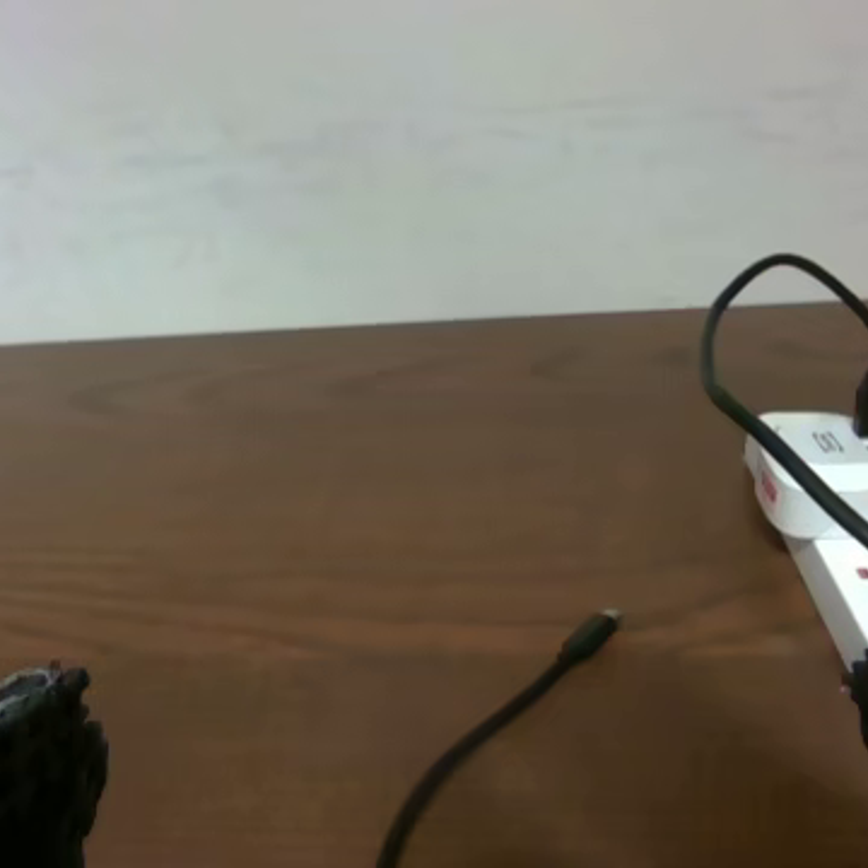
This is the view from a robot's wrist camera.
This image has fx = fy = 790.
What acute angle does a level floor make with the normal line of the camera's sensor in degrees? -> 31 degrees
